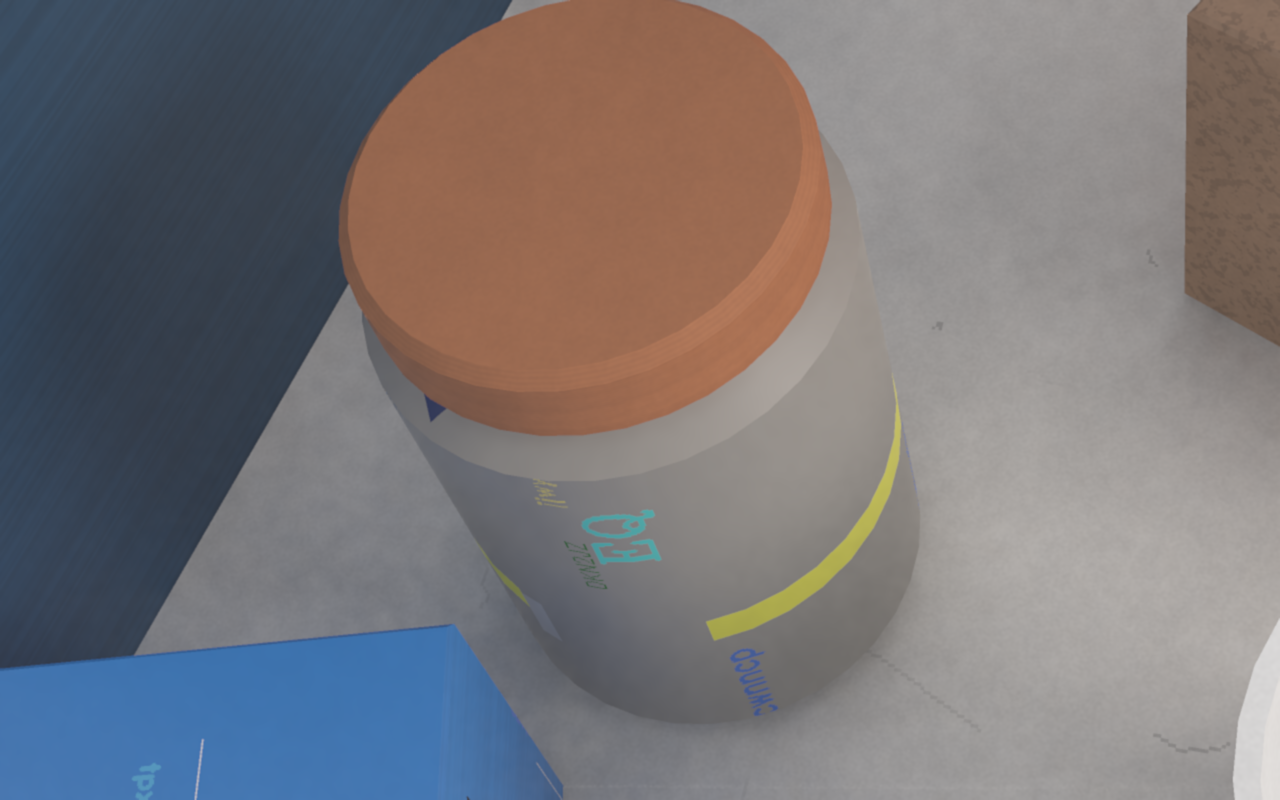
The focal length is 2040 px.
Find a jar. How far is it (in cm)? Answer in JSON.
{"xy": [641, 351], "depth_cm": 25.5}
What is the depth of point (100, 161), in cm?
33.4
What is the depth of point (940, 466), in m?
0.361
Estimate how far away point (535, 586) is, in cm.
30.9
